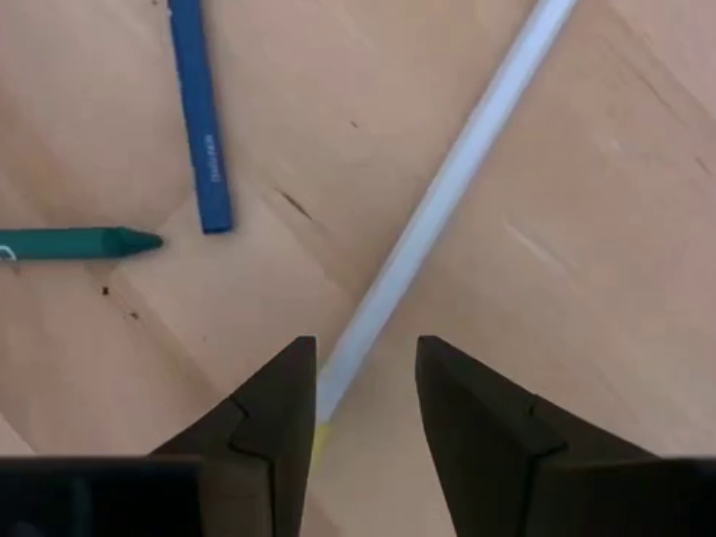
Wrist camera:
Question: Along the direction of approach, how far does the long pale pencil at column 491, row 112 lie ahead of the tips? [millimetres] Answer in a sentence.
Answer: The long pale pencil at column 491, row 112 lies ahead of the gripper tips, along the gripper axis, by 24 mm.

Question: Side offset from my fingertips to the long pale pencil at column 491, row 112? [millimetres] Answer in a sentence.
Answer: The side offset from the fingertips to the long pale pencil at column 491, row 112 works out to 28 mm right.

